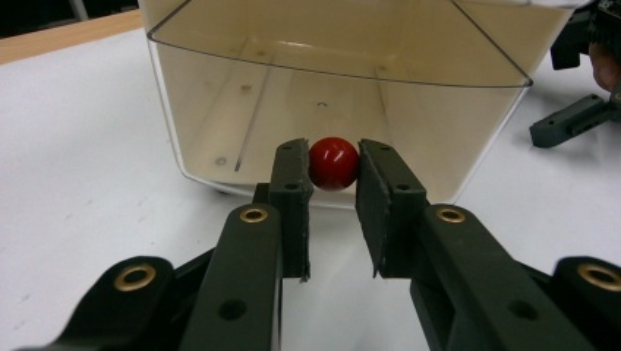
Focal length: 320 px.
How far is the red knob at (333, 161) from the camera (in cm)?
10.7
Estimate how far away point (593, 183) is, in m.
0.200
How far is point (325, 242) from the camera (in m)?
0.146
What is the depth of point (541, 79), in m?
0.314
